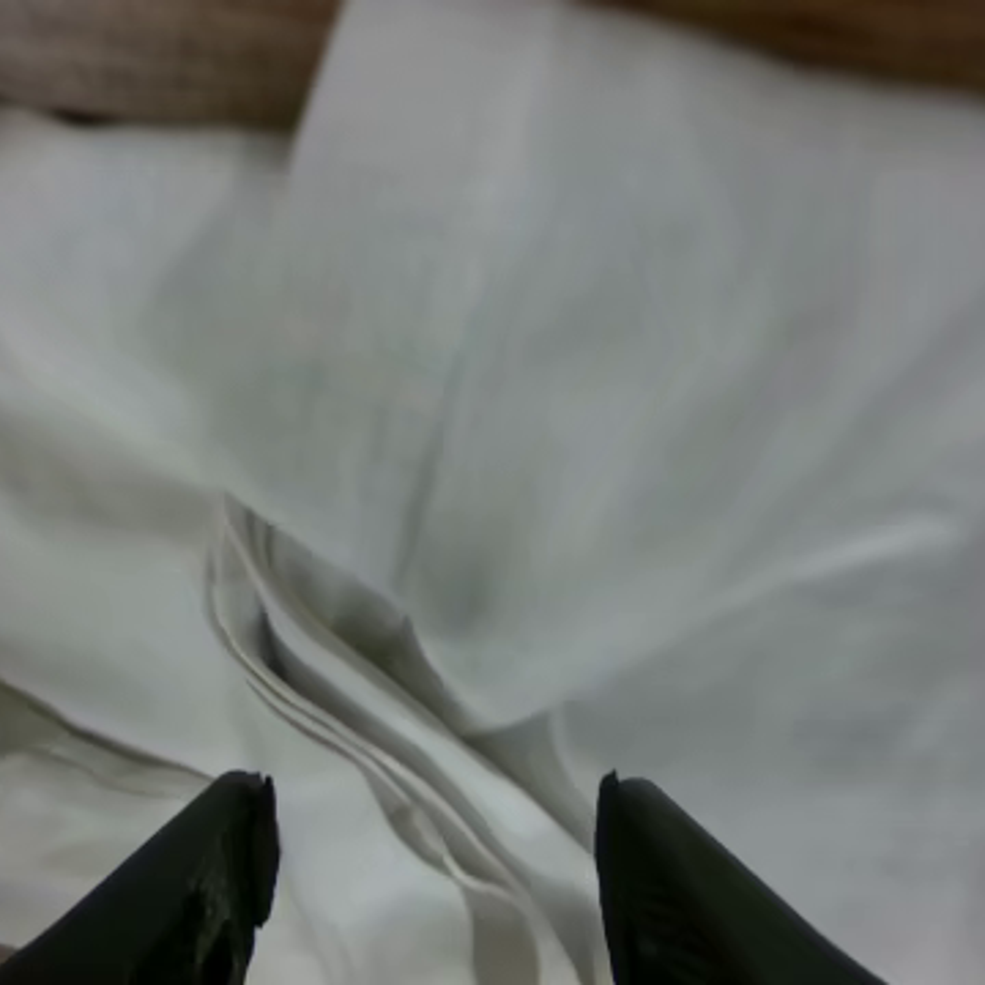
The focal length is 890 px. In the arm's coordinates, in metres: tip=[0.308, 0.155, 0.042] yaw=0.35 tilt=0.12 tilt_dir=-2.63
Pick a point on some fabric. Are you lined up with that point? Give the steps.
Fabric: at (666, 414)
Going straight down, the gripper lands at: (473, 578)
Gap right in the picture ≈ 0.026 m
Gap up in the picture ≈ 0.029 m
Picture right, in the arm's axes = (cos(yaw), sin(yaw)) = (cos(0.35), sin(0.35)) = (0.939, 0.343)
Picture up, in the arm's axes = (-sin(yaw), cos(yaw)) = (-0.343, 0.939)
Move = gap right × picture right + gap up × picture up = 0.026 × (0.939, 0.343) + 0.029 × (-0.343, 0.939) = (0.014, 0.036) m
New position = tip + move = (0.308, 0.155) + (0.014, 0.036) = (0.322, 0.191) m
Distance to move = √(0.014² + 0.036²) = 0.039 m
Lined up (within 0.02 m)? 0.039 ≥ 0.02, so no
